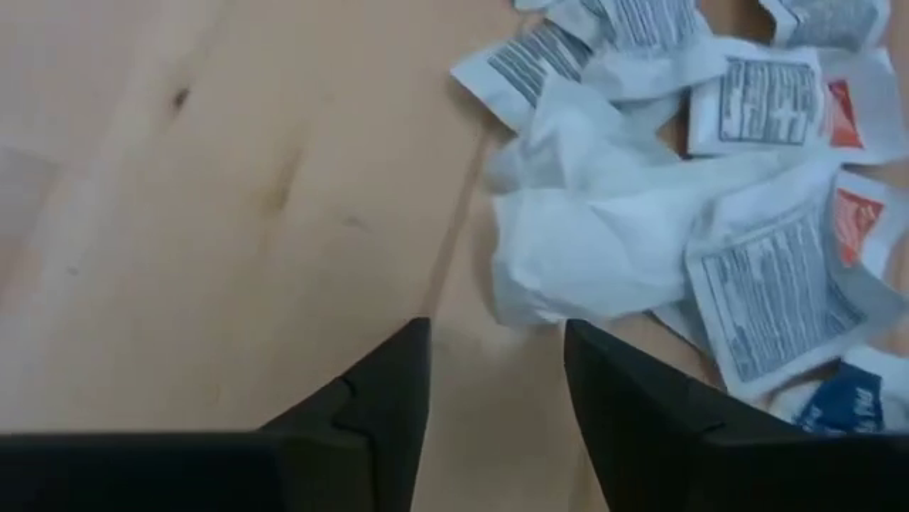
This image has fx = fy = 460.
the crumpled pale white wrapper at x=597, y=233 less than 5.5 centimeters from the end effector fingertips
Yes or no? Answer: yes
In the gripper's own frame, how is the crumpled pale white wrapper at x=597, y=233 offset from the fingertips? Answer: right by 2.4 centimeters / up by 2.2 centimeters / forward by 0.9 centimeters
